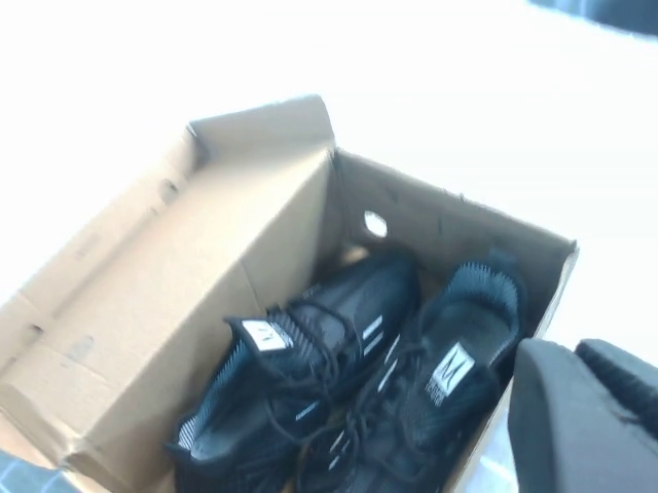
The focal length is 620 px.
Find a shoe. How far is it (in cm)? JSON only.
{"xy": [302, 358], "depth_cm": 46.9}
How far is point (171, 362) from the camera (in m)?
0.453
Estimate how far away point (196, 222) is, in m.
0.541
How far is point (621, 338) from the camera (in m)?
0.538
